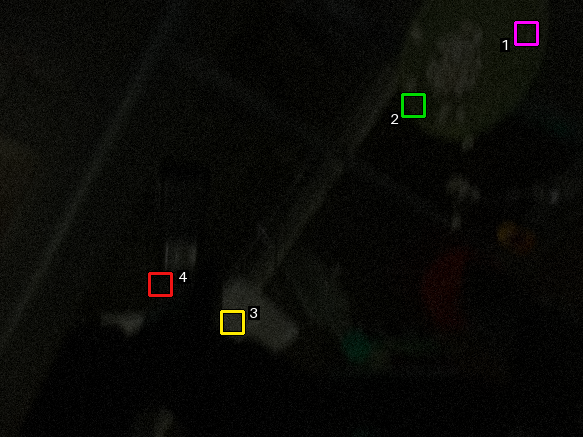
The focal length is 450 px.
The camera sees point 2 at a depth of 51.2 centimetres.
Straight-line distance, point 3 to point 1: 48.1 centimetres.
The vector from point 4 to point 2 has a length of 35.0 centimetres.
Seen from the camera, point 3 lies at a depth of 56.3 centimetres.
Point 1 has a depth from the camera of 52.2 centimetres.
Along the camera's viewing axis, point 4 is 49.5 centimetres out.
